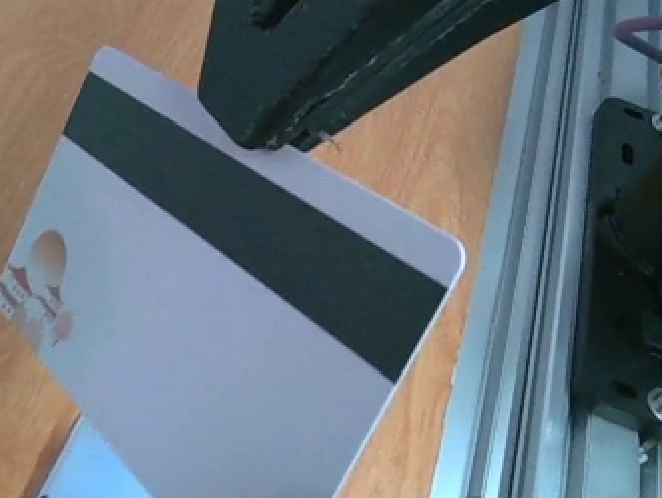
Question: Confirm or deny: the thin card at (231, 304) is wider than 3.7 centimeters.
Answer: yep

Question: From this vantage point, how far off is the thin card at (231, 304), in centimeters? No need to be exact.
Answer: around 11 centimeters

